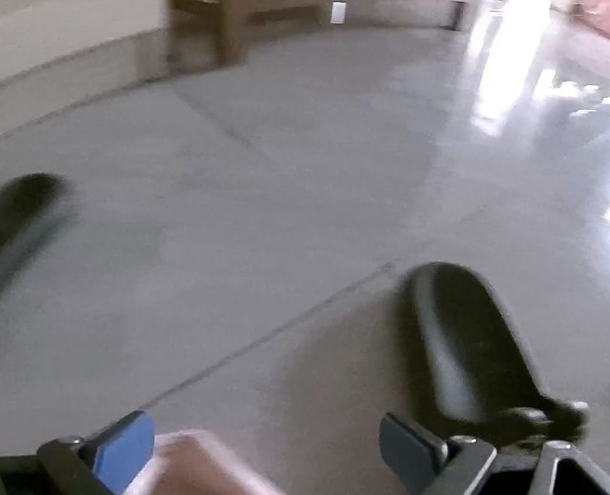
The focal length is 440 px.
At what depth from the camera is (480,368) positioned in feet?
0.923

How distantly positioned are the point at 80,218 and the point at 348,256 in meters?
0.248

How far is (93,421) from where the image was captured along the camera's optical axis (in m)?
0.247

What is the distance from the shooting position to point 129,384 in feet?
0.884

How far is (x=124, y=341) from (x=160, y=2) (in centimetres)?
43.0

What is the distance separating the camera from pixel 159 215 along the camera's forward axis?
0.383 meters

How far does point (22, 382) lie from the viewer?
255 mm

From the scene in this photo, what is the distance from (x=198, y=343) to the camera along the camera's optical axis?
299mm

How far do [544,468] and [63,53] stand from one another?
0.570m

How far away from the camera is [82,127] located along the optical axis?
0.480 meters

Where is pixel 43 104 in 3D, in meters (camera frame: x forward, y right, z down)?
(0.473, -0.329, -0.199)

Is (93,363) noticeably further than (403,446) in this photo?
Yes

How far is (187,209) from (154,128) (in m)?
0.156

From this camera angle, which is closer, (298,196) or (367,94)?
(298,196)

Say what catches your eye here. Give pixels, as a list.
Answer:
- pink slipper (212,492)

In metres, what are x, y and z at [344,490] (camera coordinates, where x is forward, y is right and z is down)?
(0.240, 0.027, 0.148)

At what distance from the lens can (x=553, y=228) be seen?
0.456 m

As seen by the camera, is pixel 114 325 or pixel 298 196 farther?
pixel 298 196
